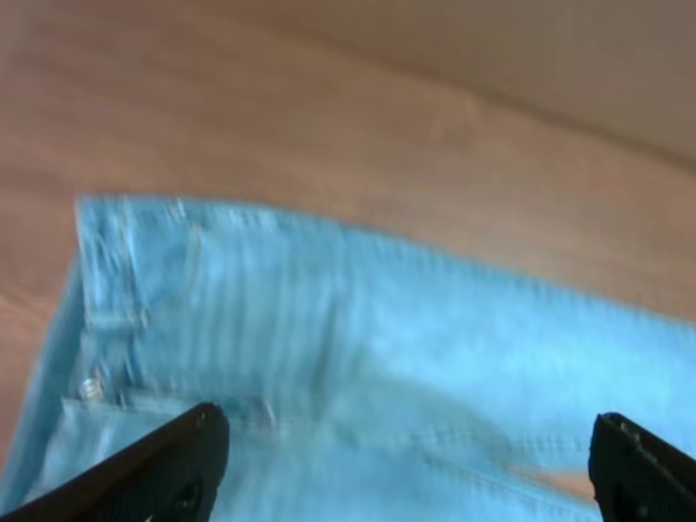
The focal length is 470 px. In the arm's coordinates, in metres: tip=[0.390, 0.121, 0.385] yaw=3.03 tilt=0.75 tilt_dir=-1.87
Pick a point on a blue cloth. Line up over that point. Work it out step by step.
Blue cloth: pixel (412, 371)
Spot straight below the gripper: (337, 403)
Offset right in the picture ~ 0.075 m
Offset up in the picture ~ 0.033 m
Picture right, in the arm's axes = (cos(yaw), sin(yaw)) = (cos(3.03), sin(3.03)) = (-0.994, 0.111)
Picture up, in the arm's axes = (-sin(yaw), cos(yaw)) = (-0.111, -0.994)
Move = offset right * picture right + offset up * picture up = 0.075 * (-0.994, 0.111) + 0.033 * (-0.111, -0.994) = (-0.078, -0.024) m
New position = tip + move = (0.390, 0.121) + (-0.078, -0.024) = (0.312, 0.097) m
Length of the move = sqrt((-0.078)**2 + (-0.024)**2) = 0.082 m
Lined up already (within 0.02 m)? 0.082 >= 0.02, so no
